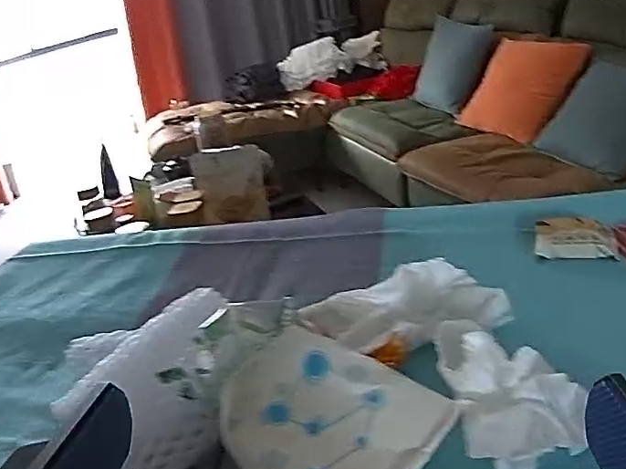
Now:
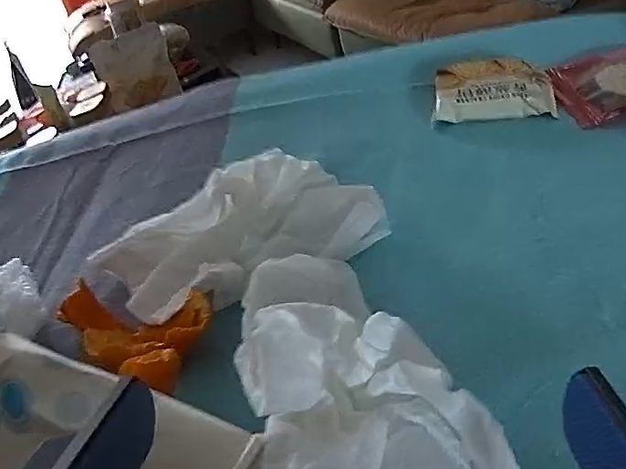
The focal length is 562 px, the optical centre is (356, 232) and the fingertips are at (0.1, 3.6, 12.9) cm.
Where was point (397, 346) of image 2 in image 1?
[534, 367]
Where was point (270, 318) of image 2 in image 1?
[467, 341]
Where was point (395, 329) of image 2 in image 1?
[533, 358]
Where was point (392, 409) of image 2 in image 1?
[526, 405]
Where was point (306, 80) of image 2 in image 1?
[437, 217]
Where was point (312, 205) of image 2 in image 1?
[463, 297]
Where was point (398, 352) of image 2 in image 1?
[534, 370]
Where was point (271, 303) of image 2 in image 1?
[466, 334]
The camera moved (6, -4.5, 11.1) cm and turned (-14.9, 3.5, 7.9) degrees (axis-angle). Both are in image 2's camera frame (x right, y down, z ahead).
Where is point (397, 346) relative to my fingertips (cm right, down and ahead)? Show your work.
Same point in image 1: (534, 367)
Lens distortion: large, but it has little effect on this depth
Without the rotation = (534, 367) rotated by (14.9, -3.5, -7.9) degrees = (500, 195)
Disparity in y = 195 - 346 = -151 px
Pixels from centre = 195 - 232 = -37 px
Depth = (focal length * move down - pixels from centre * move ahead) / disparity = (562 * (-4.5) - (-37) * 11.1) / (-151) = (-2529 - (-410.7)) / (-151) = -2118.3 / (-151) = 14.0 cm
Right of the camera = (x - centre x) * depth / focal length = (397 - 356) * 14.0 / 562 = 1.0 cm
Down from the camera = (y - centre y) * depth / focal length = (346 - 232) * 14.0 / 562 = 2.8 cm
Offset = (right, down, depth) - fingertips = (1.0, 2.8, 14.0) - (0.1, 3.6, 12.9) = (0.9, -0.8, 1.1) cm
Between the fingers? maybe
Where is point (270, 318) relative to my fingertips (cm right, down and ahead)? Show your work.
Same point in image 1: (467, 341)
Lens distortion: small
Without the rotation = (467, 341) rotated by (14.9, -3.5, -7.9) degrees = (434, 180)
Disparity in x = 434 - 270 = 164 px
Pixels from centre = 434 - 356 = 78 px
Depth = (focal length * move right - pixels from centre * move ahead) / disparity = (562 * 6 - 78 * 11.1) / 164 = (3372 - 865.8) / 164 = 2506.2 / 164 = 15.3 cm
Right of the camera = (x - centre x) * depth / focal length = (270 - 356) * 15.3 / 562 = -2.3 cm
Down from the camera = (y - centre y) * depth / focal length = (318 - 232) * 15.3 / 562 = 2.3 cm
Offset = (right, down, depth) - fingertips = (-2.3, 2.3, 15.3) - (0.1, 3.6, 12.9) = (-2.4, -1.3, 2.4) cm
Between the fingers? no
